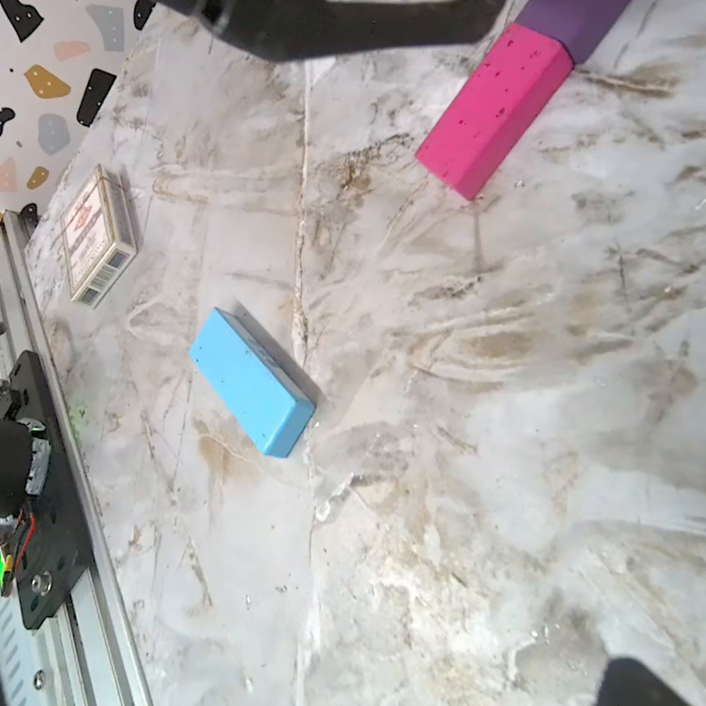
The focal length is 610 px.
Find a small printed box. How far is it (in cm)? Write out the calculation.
Position in the image: (98, 236)
Edge pixels: (92, 175), (106, 293)
Apparent size = √((106 − 92)² + (293 − 175)²) = 119 px
True size ≈ 9.0 cm
Depth = focal length × true size ÷ apparent size = 610 × 9.0 ÷ 119 = 46.1 cm
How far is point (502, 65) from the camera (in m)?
0.239
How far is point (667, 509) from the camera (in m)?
0.176
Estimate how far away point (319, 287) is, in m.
0.295
